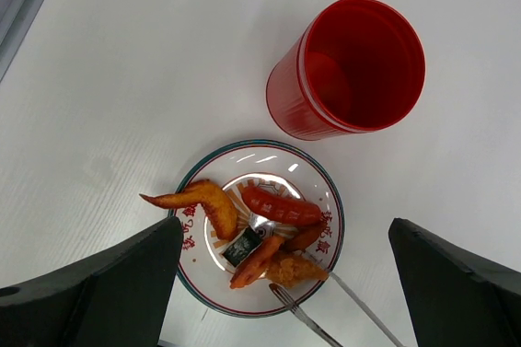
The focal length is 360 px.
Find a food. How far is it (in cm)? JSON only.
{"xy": [290, 211], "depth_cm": 40.1}
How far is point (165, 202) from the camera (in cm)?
36.3
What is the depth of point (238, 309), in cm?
40.3
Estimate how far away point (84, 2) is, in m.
0.362
